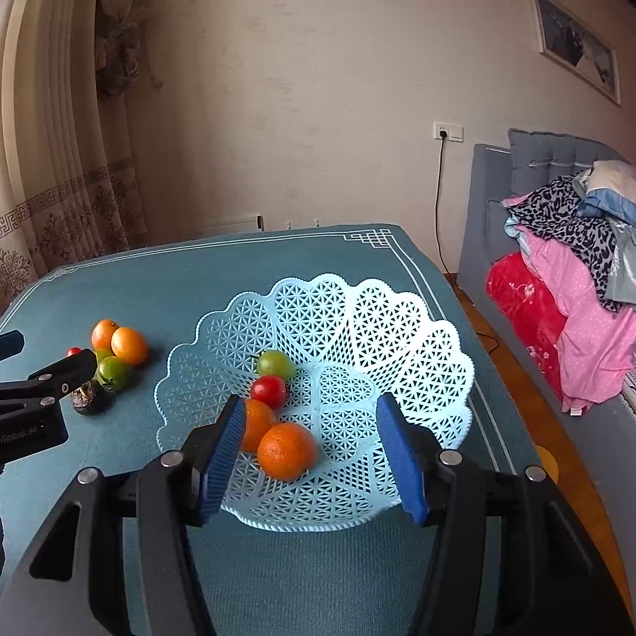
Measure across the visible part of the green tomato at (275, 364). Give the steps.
Physical size ~ 3.2 cm
Opposite edges: (256, 361), (295, 367)
Size in the image = sqrt((295 - 256)**2 + (367 - 361)**2) = 39 px
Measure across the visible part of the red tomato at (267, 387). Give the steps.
Physical size ~ 2.7 cm
Opposite edges: (254, 381), (286, 397)
Size in the image = sqrt((286 - 254)**2 + (397 - 381)**2) = 36 px
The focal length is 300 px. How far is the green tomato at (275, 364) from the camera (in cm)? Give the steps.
Distance from the camera = focal length * physical size / size in the image = 300 * 3.2 / 39 = 24.6 cm
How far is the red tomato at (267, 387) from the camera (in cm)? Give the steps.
Distance from the camera = focal length * physical size / size in the image = 300 * 2.7 / 36 = 22.5 cm
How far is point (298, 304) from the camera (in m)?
0.278
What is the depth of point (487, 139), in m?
1.182
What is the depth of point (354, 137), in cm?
119.5
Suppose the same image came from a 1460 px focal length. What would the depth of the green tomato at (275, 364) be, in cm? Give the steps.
Distance from the camera = focal length * physical size / size in the image = 1460 * 3.2 / 39 = 119.8 cm
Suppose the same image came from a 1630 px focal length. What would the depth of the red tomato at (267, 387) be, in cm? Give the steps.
Distance from the camera = focal length * physical size / size in the image = 1630 * 2.7 / 36 = 122.2 cm
